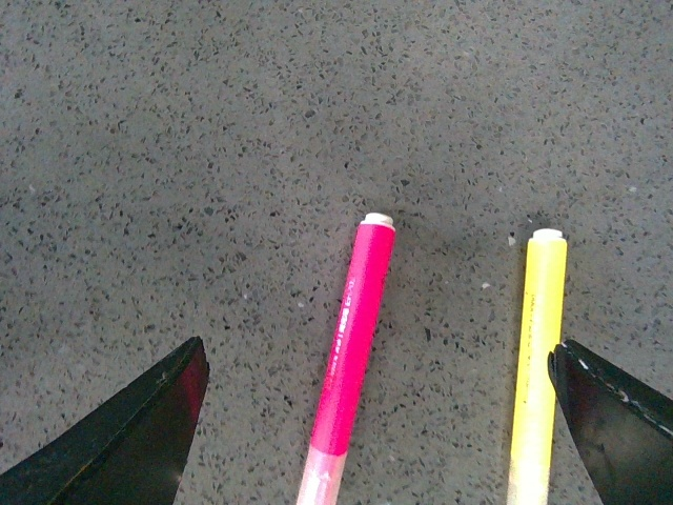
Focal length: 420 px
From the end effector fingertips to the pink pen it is 63 millimetres.
